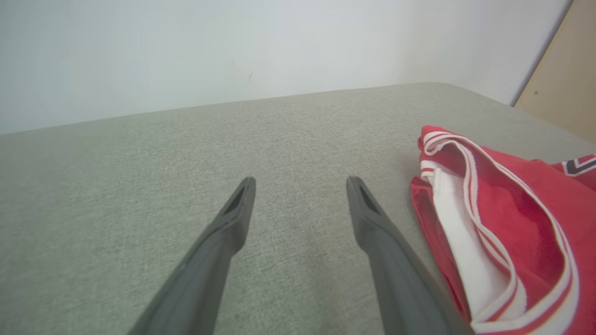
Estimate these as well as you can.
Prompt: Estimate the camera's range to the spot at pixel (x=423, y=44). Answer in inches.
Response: 25.1 in

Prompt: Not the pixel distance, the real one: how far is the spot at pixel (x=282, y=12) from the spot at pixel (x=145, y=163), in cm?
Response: 42.0 cm

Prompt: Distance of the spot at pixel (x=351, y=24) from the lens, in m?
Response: 0.527 m

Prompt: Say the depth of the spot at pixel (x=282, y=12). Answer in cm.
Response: 45.5 cm

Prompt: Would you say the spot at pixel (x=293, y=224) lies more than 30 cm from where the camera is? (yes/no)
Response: no

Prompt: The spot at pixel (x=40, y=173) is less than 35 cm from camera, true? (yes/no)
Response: yes

